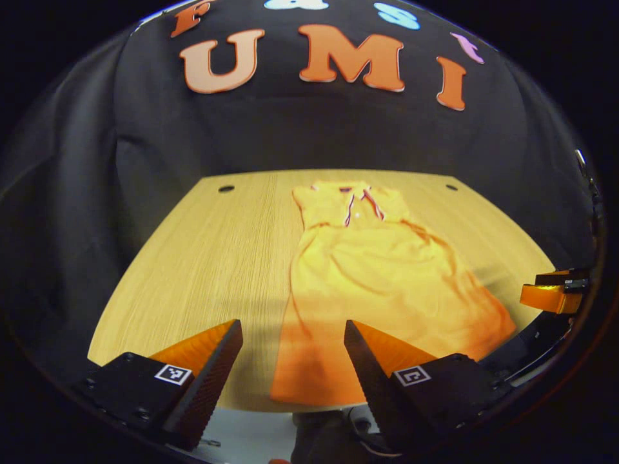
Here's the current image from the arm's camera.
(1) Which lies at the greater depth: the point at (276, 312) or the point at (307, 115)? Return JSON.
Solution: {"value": "point at (307, 115)"}
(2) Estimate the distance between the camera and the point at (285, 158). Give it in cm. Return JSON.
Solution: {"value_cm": 54.1}
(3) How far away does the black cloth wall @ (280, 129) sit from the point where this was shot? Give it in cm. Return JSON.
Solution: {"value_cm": 47.0}
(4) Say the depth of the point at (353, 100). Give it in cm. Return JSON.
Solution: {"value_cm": 43.1}
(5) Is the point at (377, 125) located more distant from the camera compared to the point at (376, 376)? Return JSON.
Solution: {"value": true}
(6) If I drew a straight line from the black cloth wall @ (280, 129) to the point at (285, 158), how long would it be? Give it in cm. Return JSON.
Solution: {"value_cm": 10.1}
